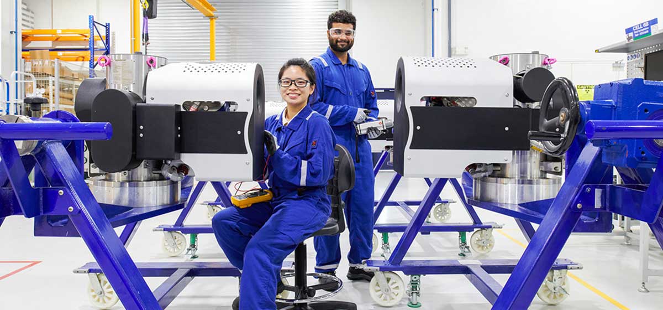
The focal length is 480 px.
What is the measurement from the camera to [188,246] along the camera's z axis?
3.79 meters

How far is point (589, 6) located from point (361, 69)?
7.78 metres

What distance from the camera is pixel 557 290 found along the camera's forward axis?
8.02ft

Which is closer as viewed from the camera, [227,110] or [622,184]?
[622,184]

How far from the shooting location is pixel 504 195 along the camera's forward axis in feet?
7.63

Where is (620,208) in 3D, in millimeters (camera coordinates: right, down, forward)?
(892, 166, 1478)

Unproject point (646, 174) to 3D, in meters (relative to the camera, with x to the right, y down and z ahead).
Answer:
(1.04, 0.06, 1.58)

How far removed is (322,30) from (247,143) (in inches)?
350

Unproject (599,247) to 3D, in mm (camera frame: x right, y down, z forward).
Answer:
(2114, 726, 3775)

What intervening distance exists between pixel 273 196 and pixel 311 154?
0.26 meters

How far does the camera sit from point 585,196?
5.01 ft

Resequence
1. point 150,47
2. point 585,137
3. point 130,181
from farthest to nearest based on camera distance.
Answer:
1. point 150,47
2. point 130,181
3. point 585,137

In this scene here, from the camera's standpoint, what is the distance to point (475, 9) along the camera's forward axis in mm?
9195

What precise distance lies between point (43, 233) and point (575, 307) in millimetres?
2486

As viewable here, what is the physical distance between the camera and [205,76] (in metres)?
2.05

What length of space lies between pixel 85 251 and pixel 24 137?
256 cm

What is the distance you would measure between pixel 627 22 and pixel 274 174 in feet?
30.3

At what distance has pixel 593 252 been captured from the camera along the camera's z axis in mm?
3617

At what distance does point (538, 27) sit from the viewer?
9.05m

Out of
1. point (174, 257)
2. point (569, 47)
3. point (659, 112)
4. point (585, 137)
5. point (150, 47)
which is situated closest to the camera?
point (659, 112)

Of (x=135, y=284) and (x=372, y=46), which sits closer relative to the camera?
(x=135, y=284)

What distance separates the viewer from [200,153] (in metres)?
2.04
